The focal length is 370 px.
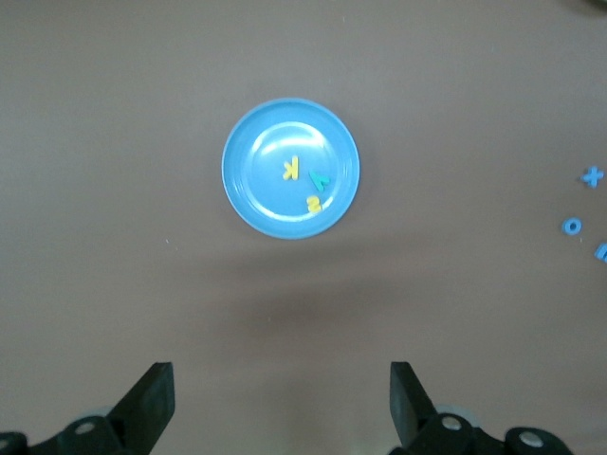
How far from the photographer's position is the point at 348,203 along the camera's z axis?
53.4cm

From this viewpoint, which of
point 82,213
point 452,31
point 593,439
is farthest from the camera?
point 593,439

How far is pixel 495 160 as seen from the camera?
54.6cm

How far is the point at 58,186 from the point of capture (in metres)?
0.55

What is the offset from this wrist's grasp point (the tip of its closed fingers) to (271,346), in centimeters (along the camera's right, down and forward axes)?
(-4.6, 12.4, 43.2)

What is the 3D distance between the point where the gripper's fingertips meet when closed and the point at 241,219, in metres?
0.41

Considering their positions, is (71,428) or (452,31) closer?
(71,428)

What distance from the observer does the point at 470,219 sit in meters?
0.56

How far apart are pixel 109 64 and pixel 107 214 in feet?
0.72

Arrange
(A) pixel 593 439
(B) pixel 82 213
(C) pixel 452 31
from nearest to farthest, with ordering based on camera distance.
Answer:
(C) pixel 452 31 < (B) pixel 82 213 < (A) pixel 593 439

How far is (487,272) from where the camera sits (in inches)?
22.62

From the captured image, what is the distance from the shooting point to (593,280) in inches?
22.70

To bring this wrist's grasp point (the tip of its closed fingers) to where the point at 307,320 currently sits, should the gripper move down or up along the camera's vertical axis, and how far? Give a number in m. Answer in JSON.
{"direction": "down", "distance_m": 0.081}

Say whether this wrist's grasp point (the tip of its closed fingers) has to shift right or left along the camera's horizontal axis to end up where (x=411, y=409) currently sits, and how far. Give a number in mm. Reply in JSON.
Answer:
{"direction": "right", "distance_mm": 44}

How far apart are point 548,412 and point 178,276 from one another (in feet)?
2.15

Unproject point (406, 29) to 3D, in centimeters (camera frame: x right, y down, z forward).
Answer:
(14.1, -28.5, 51.6)

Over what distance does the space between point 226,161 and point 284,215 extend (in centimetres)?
11.4

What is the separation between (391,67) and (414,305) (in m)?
0.36

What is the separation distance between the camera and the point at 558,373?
603 millimetres

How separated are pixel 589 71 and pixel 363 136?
335mm

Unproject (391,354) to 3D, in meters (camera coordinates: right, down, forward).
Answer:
(0.138, 0.201, 0.598)

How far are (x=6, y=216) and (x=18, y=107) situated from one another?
0.545 ft

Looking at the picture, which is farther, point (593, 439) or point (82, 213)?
point (593, 439)

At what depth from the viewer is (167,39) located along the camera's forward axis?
518mm

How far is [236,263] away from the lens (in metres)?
0.57

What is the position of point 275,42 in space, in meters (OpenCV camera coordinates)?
(-0.044, -0.269, 0.519)
